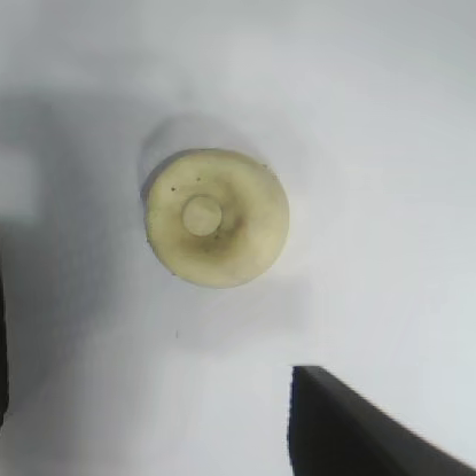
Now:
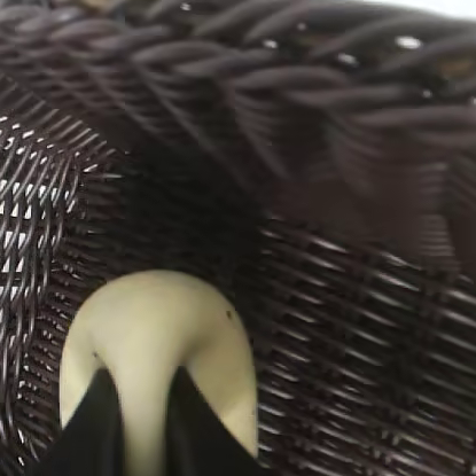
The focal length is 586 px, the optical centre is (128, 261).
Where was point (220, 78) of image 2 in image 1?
moved
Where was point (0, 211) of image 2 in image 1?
out of view
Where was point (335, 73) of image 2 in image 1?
moved
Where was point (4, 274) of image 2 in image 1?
out of view
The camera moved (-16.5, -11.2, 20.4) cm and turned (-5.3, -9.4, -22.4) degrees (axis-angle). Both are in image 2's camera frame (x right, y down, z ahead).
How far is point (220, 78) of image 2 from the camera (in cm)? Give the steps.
Match in image 1: it moved, so can't triangulate
Depth by eye ≈ 9.5 cm
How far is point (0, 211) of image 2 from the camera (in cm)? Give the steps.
Match in image 1: out of view, so can't triangulate
Depth by eye ≈ 20.2 cm
